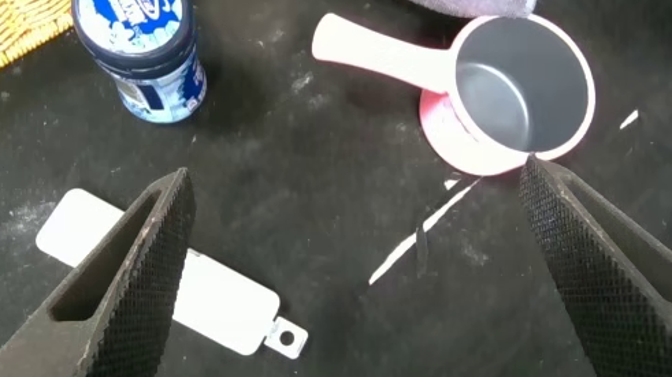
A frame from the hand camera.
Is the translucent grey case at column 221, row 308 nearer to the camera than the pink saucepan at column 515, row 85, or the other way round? The translucent grey case
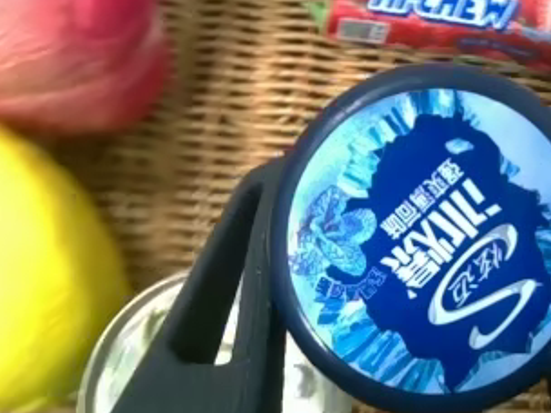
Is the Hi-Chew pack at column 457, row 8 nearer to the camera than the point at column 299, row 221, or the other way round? The point at column 299, row 221
